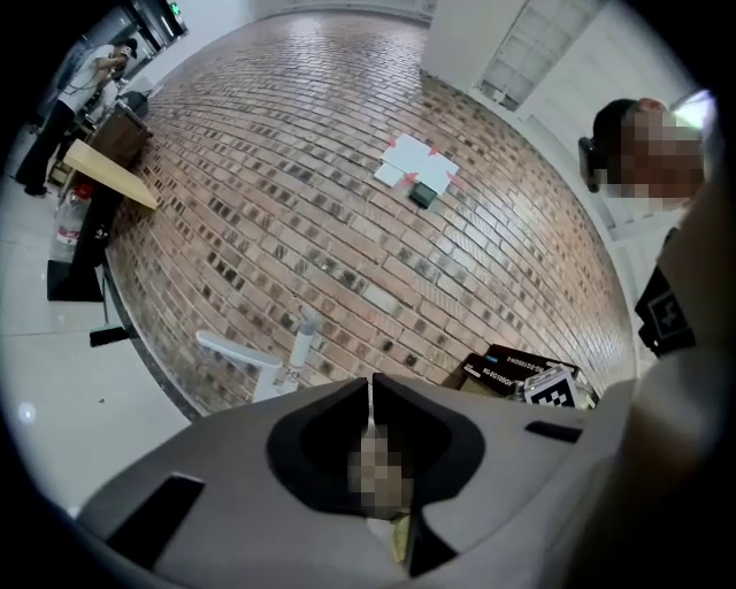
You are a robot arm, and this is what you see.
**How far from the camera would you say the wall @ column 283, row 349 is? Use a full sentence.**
The wall @ column 283, row 349 appears at a camera distance of 55.2 cm.

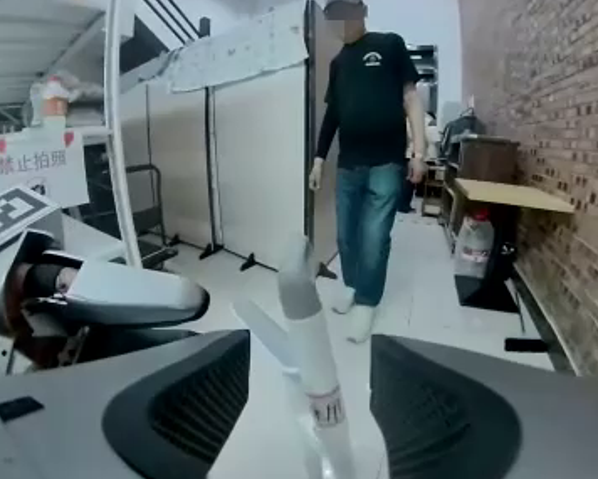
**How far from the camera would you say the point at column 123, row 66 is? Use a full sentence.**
The point at column 123, row 66 appears at a camera distance of 275.5 cm.

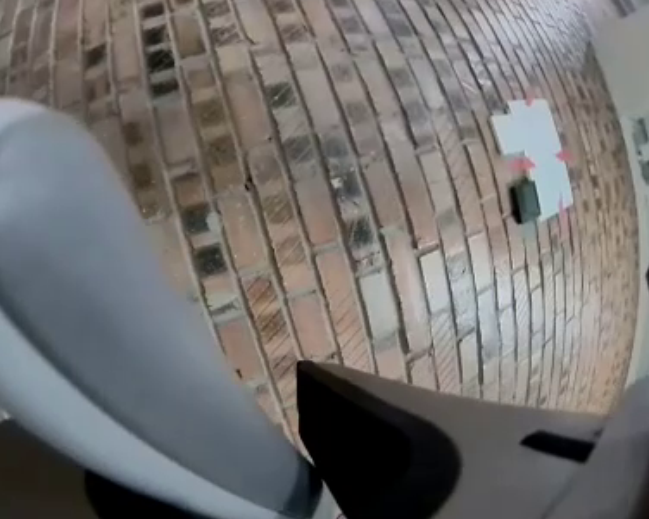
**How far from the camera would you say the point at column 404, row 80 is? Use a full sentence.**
The point at column 404, row 80 appears at a camera distance of 43.8 cm.

